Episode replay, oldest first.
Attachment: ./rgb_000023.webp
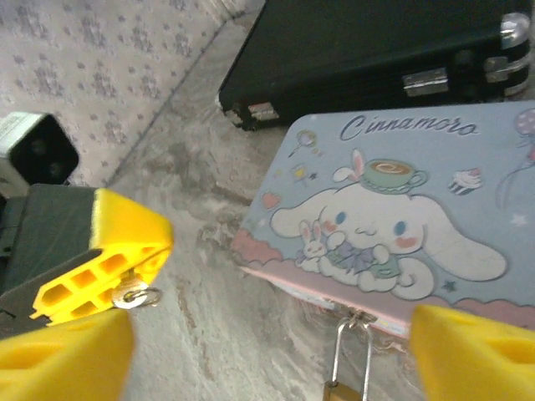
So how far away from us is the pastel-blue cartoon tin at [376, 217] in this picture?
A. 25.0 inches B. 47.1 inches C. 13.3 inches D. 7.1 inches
D
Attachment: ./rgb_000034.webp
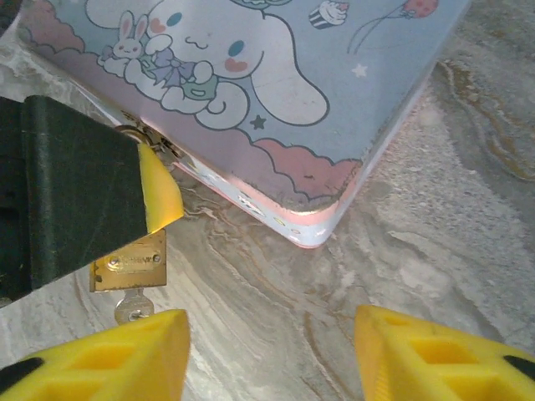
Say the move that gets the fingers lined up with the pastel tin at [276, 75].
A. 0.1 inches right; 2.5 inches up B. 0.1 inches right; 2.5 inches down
A
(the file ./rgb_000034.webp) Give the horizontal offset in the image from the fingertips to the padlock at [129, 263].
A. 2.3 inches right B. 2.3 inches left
B
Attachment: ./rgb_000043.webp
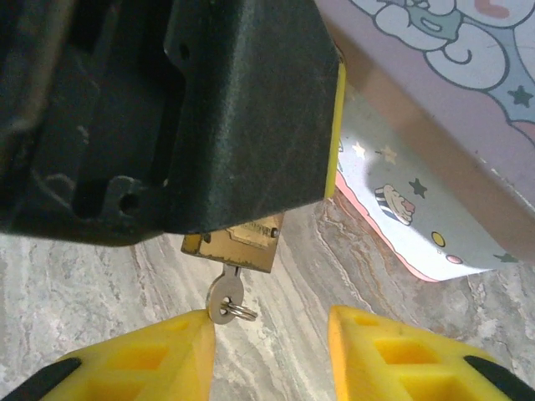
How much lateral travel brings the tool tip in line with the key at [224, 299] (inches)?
0.5 inches left
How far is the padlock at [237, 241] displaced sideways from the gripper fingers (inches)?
0.4 inches left
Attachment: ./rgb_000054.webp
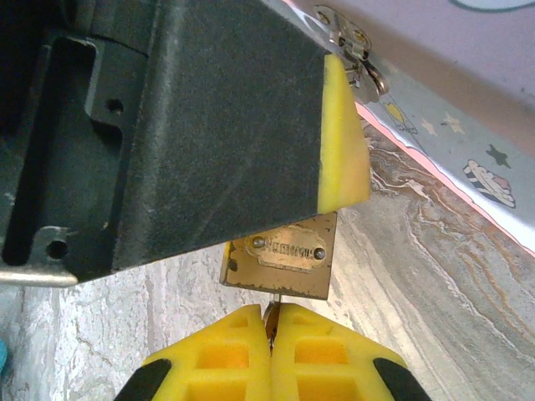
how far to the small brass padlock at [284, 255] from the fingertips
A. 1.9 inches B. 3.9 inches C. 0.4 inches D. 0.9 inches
D
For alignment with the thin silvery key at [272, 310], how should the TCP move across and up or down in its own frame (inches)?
0.0 inches right; 0.3 inches up
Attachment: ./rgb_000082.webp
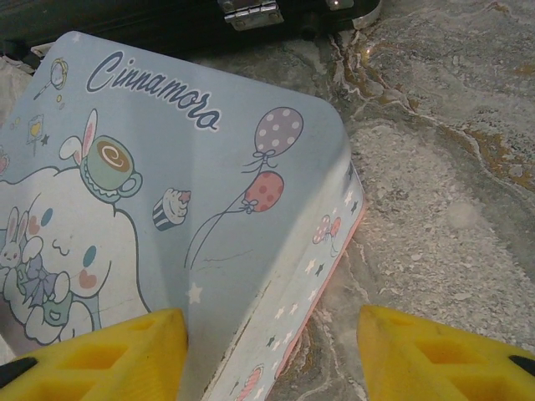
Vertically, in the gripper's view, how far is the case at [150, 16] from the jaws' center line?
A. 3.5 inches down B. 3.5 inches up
B
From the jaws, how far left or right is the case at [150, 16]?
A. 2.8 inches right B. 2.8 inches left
B
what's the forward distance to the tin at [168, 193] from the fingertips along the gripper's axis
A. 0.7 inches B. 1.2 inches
B
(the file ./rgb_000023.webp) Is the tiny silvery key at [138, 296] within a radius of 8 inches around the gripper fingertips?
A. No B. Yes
B
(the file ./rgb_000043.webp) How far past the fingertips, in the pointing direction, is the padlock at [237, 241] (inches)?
0.3 inches
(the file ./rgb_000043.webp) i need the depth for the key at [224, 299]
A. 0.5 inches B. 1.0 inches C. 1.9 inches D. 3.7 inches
D
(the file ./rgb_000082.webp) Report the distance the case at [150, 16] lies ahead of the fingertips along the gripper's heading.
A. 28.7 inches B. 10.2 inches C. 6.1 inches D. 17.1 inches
C
